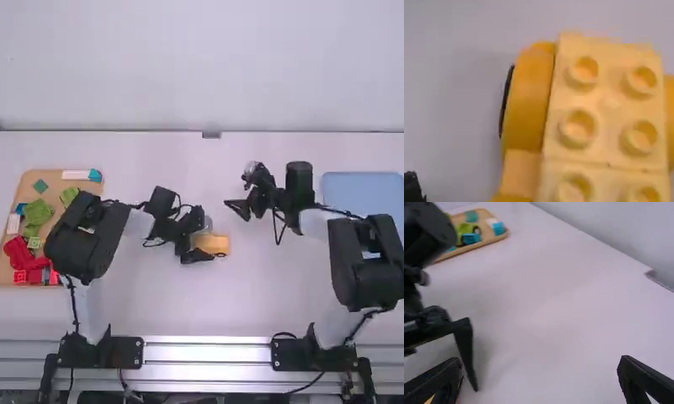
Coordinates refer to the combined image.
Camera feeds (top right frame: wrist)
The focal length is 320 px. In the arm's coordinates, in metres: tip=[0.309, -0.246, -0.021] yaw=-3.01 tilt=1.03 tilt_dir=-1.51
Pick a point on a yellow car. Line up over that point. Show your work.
Yellow car: at (607, 151)
Going straight down, the gripper lands at: (578, 188)
Gap right in the picture ≈ 0.004 m
Gap up in the picture ≈ 0.003 m
Picture right, in the arm's axes = (cos(yaw), sin(yaw)) = (cos(-3.01), sin(-3.01)) = (-0.991, -0.131)
Picture up, in the arm's axes = (-sin(yaw), cos(yaw)) = (0.131, -0.991)
Move = gap right × picture right + gap up × picture up = 0.004 × (-0.991, -0.131) + 0.003 × (0.131, -0.991) = (-0.004, -0.003) m
New position = tip + move = (0.309, -0.246) + (-0.004, -0.003) = (0.305, -0.249) m
Length of the move = √((-0.004)² + (-0.003)²) = 0.005 m
Lined up already (within 0.02 m)? 0.005 < 0.02, so yes
